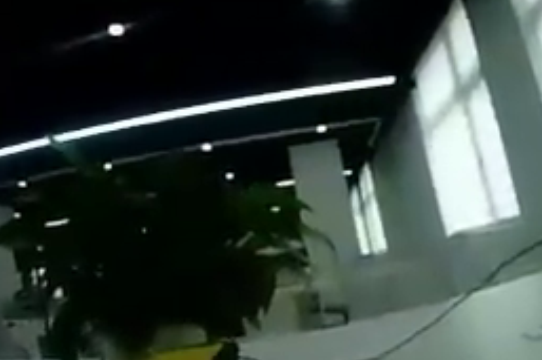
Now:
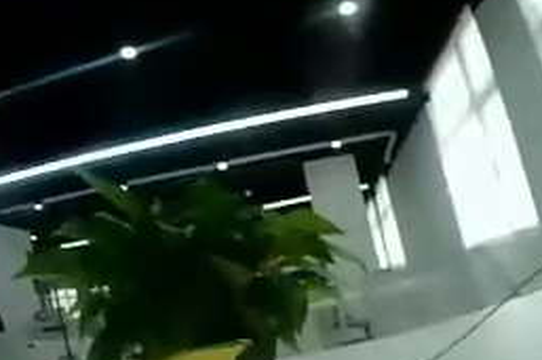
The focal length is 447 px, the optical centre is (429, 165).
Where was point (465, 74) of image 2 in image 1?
[451, 62]
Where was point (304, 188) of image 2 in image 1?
[288, 172]
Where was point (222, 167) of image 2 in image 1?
[206, 148]
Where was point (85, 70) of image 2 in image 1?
[73, 46]
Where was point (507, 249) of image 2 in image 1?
[486, 237]
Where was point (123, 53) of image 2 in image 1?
[111, 30]
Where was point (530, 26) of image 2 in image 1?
[519, 16]
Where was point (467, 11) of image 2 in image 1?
[457, 0]
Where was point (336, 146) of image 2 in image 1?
[321, 130]
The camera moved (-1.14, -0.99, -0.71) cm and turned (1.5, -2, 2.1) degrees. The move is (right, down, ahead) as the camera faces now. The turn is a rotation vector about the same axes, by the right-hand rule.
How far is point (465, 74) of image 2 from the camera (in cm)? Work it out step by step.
In image 1: (451, 62)
Lens distortion: small
Corrected for the turn = (451, 62) rotated by (-1.5, 2, -2.1) degrees = (463, 73)
Disparity in x = 463 - 465 = -2 px, too small to triangulate
Estimated depth ≈ 376.5 cm
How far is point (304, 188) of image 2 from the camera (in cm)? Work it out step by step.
In image 1: (288, 172)
Lens distortion: small
Corrected for the turn = (288, 172) rotated by (-1.5, 2, -2.1) degrees = (305, 188)
Disparity in x = 305 - 304 = 1 px, too small to triangulate
Estimated depth ≈ 577.6 cm
